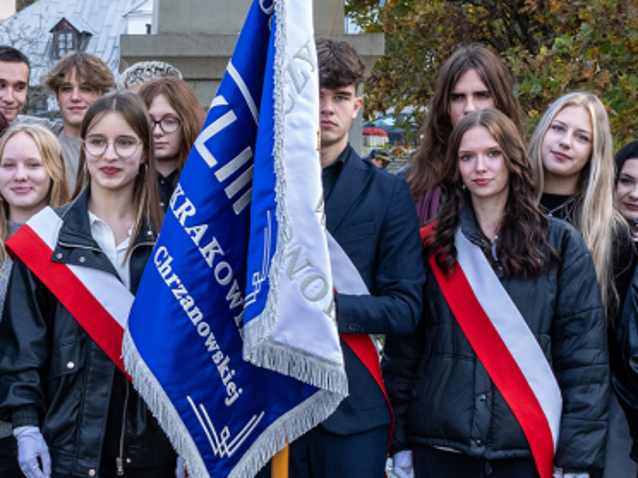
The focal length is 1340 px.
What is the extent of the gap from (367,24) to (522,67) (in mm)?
3357

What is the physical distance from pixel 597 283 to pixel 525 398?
1.44 feet

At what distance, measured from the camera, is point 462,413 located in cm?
400

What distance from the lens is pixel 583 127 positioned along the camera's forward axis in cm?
456

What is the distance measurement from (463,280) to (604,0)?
3.76 m

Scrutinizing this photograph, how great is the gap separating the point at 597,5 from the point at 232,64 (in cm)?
384

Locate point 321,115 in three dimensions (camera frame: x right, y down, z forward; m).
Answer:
(0.00, -0.39, 4.32)

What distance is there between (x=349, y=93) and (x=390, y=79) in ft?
23.0

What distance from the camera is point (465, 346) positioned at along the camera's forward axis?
13.3ft

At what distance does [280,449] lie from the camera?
398cm

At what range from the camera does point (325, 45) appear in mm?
4451

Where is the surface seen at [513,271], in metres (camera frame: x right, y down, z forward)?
(0.58, 0.10, 4.08)

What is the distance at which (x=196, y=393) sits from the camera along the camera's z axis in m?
3.91

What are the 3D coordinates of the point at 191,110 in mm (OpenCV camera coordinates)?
(-439, -439, 4580)

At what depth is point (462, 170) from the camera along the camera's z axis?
4172 millimetres

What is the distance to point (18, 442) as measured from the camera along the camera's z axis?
3856mm

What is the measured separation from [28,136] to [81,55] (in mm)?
757

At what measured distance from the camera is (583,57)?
25.3 feet
